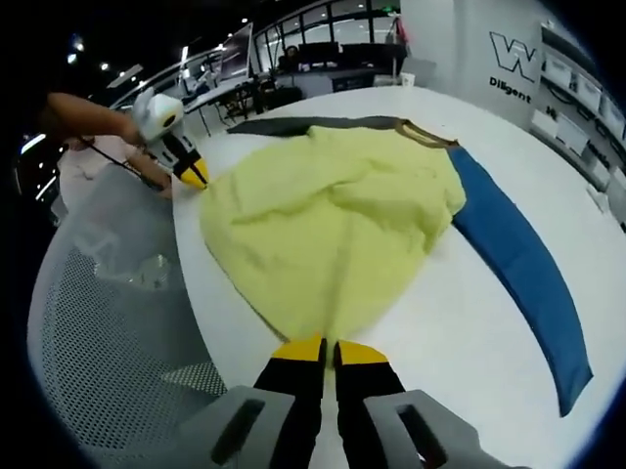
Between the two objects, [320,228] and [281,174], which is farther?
[281,174]

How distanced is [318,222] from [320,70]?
247.2 cm

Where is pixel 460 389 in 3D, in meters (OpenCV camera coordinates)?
(0.102, 0.109, 0.101)

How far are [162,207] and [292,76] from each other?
2.63 meters

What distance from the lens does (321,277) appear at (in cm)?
17.3

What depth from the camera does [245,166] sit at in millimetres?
306

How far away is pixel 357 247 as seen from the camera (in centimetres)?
18.6

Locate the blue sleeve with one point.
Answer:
[517, 264]

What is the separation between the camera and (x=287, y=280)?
17.5cm

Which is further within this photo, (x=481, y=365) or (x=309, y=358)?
(x=481, y=365)

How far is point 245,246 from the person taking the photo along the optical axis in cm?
20.3

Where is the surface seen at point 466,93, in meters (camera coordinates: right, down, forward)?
(1.684, -1.798, 1.514)

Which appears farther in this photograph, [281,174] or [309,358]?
[281,174]

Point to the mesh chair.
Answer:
[108, 333]

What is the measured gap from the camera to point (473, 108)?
56.3 cm

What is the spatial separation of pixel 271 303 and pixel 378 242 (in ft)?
0.36

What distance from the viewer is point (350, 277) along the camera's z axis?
165mm

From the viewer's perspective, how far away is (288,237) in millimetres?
206

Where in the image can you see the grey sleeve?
(293,125)

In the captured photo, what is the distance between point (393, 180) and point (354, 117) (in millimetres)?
295
